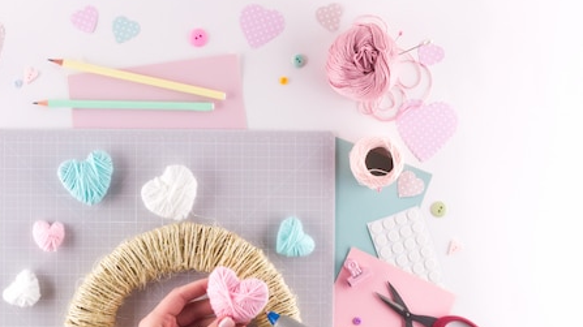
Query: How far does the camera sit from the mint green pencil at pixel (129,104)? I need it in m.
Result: 0.863 meters
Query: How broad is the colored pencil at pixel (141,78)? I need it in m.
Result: 0.008 meters
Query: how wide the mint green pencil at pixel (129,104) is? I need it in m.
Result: 0.008 meters
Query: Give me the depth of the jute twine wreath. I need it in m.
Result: 0.834 meters
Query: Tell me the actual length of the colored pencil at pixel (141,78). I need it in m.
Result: 0.177 meters
